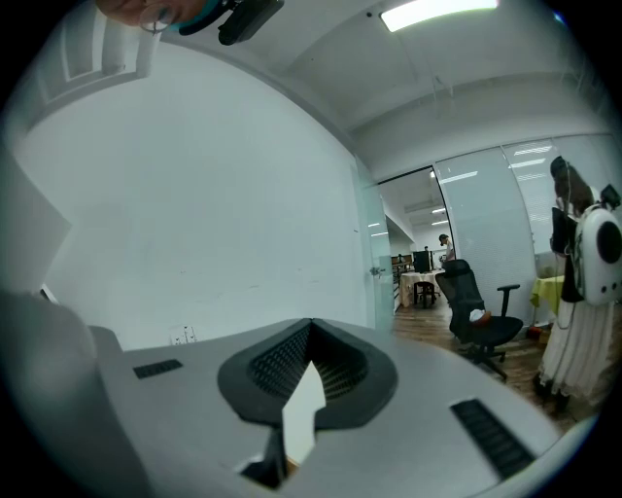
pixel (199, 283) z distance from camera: 43cm
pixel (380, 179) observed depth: 190cm
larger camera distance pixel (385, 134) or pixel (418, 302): pixel (418, 302)
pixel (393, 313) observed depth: 159cm
